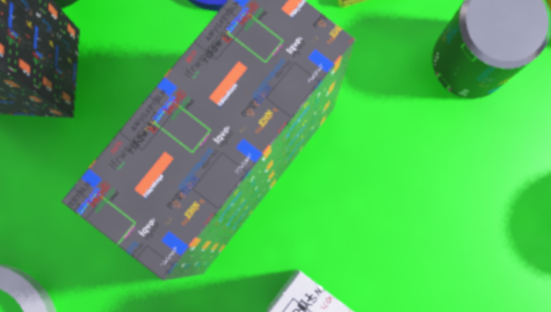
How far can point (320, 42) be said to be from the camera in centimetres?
47.8

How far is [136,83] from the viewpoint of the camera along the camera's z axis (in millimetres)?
708

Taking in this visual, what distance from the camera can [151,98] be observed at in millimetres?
476

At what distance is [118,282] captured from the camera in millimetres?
688

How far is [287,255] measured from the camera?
689 millimetres

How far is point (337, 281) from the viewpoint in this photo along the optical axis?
686mm

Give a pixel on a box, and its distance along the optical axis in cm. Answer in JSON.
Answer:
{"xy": [216, 130], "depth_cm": 47.3}
